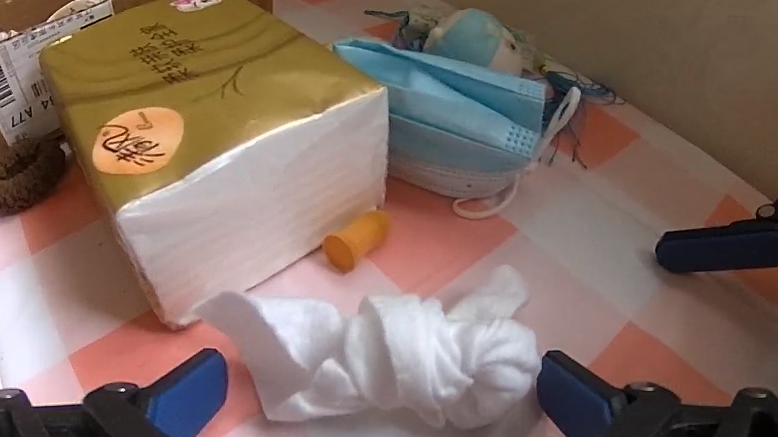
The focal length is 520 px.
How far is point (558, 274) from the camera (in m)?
0.19
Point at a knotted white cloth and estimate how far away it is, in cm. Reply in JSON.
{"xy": [462, 367], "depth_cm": 12.5}
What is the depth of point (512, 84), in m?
0.19
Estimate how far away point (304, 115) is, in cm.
15.3
